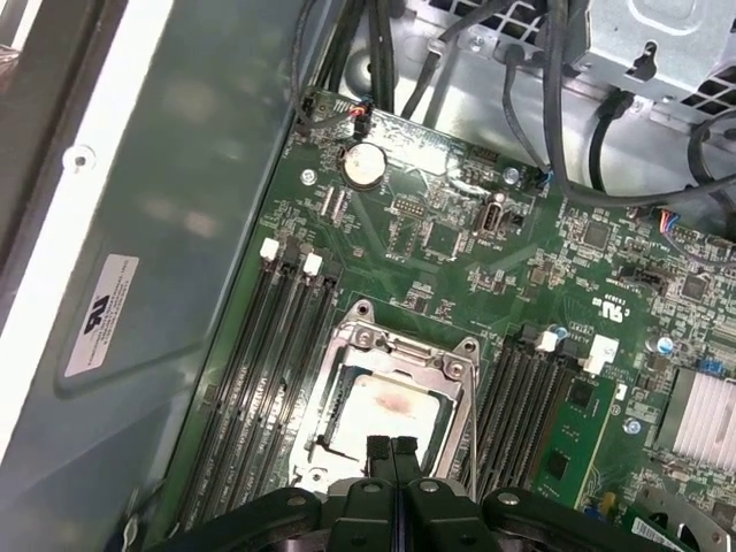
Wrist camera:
**what is distance of the point at (674, 416) to the camera
I need it in m. A rough figure will do.**
about 0.22 metres

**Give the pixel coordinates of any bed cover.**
I can't see the bed cover here.

**Find a green board and give the pixel.**
(460, 246)

